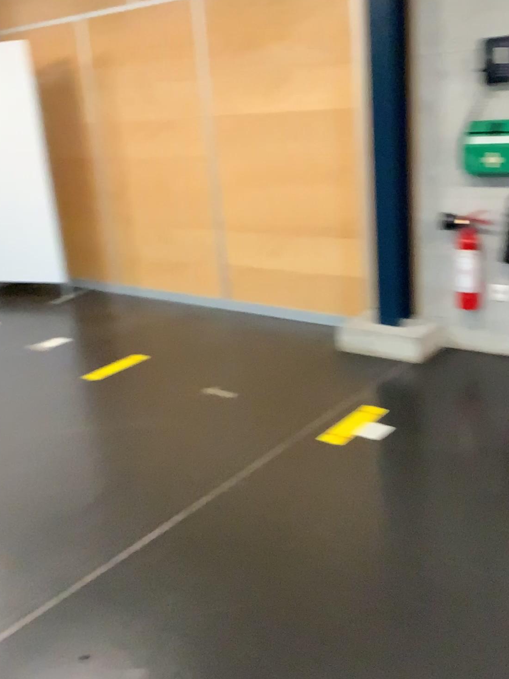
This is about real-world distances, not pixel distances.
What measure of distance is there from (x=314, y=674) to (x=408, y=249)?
2.78 m

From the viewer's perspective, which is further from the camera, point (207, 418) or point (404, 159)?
point (404, 159)

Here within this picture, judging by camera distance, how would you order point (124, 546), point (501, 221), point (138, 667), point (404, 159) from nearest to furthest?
point (138, 667), point (124, 546), point (501, 221), point (404, 159)

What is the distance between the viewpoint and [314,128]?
4316 mm

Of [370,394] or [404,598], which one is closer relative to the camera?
[404,598]

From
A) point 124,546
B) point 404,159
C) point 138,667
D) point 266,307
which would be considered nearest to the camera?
point 138,667

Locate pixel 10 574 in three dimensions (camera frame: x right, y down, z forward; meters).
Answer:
(-0.78, 0.75, 2.41)

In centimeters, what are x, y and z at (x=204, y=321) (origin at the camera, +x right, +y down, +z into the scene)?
(-33, -12, 487)

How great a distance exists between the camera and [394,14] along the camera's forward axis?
3.79 m

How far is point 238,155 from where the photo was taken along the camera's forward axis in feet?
15.3

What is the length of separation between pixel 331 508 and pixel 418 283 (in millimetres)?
1718

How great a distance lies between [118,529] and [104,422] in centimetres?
97

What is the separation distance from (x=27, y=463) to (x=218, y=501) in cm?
92

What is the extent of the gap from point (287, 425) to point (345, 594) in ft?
3.90

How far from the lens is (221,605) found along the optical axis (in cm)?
219

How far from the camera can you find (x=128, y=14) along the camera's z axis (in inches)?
185

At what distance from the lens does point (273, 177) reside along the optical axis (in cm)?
455

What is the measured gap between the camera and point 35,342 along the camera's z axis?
187 inches

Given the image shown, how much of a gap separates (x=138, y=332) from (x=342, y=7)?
2.32 metres

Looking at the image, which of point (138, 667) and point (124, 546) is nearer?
point (138, 667)

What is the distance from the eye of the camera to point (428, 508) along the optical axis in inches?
101

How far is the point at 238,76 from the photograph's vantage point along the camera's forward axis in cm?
455

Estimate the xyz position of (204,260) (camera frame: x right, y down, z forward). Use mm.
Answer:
(-340, -540, 4976)
